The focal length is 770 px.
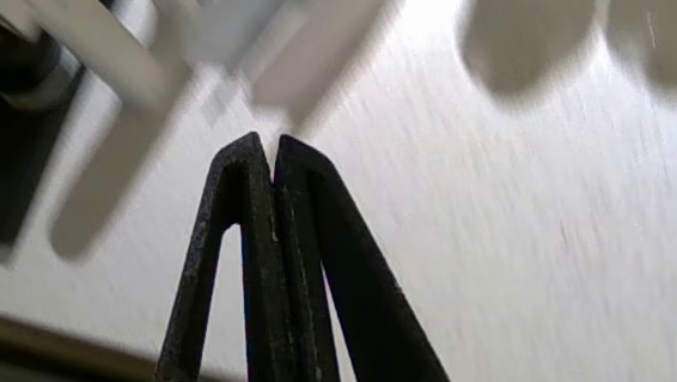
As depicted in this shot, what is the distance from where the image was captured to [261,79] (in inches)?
18.68

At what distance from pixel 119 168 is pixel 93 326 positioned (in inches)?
4.86

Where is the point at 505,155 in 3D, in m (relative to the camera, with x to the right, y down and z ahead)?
(0.086, -0.019, 0.435)

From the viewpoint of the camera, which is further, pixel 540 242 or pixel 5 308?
pixel 5 308

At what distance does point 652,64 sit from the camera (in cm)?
41.9

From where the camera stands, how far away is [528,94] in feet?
1.456

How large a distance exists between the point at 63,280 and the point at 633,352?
1.255 ft

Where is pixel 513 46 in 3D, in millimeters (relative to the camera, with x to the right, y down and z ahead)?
(95, -82, 459)

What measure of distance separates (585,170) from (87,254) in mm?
345

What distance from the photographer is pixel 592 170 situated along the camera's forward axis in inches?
16.20

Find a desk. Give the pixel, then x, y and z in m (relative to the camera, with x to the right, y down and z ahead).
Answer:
[633,230], at (0.135, 0.019, 0.392)

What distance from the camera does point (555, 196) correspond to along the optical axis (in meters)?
0.415

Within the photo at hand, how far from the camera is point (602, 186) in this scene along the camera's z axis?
0.407 metres

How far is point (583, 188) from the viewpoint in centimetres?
41.0

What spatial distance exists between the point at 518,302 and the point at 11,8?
0.338 m

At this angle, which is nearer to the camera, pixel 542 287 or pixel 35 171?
pixel 542 287

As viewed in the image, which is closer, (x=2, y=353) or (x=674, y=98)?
(x=674, y=98)

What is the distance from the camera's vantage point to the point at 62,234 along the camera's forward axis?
0.576 metres
